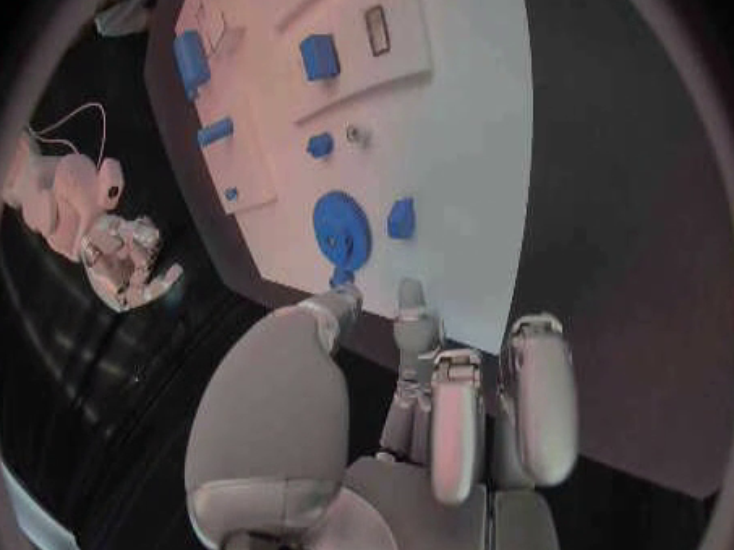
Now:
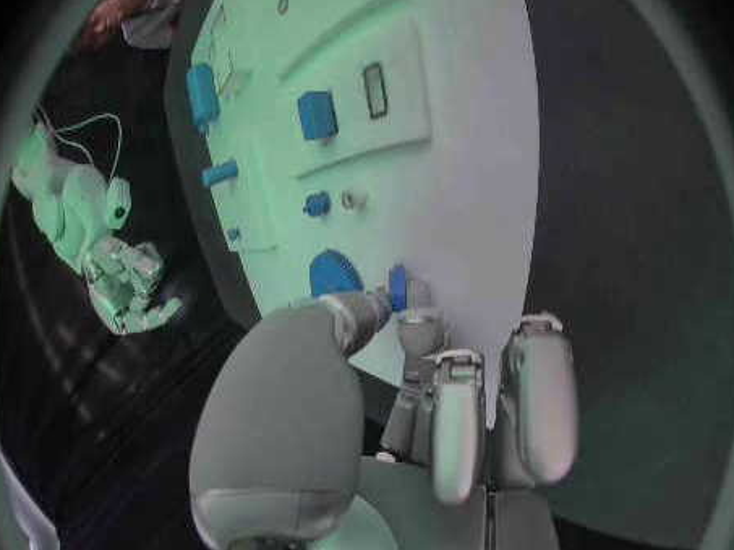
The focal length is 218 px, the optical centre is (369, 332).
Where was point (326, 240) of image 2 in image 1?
[330, 182]
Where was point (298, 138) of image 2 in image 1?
[299, 83]
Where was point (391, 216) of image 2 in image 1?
[395, 148]
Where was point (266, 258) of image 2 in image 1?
[266, 213]
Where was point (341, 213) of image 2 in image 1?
[344, 151]
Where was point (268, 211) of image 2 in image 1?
[266, 163]
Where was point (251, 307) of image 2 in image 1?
[251, 270]
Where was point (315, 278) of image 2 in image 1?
[319, 222]
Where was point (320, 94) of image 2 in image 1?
[322, 37]
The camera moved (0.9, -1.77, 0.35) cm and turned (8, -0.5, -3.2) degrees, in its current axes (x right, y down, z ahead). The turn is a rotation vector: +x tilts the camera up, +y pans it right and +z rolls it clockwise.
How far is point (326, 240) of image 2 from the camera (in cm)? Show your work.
In image 1: (330, 182)
Lens distortion: too large to triangulate
Depth by eye ≈ 17.9 cm
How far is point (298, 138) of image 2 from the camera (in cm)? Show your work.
In image 1: (299, 83)
Lens distortion: too large to triangulate
Depth by eye ≈ 13.5 cm
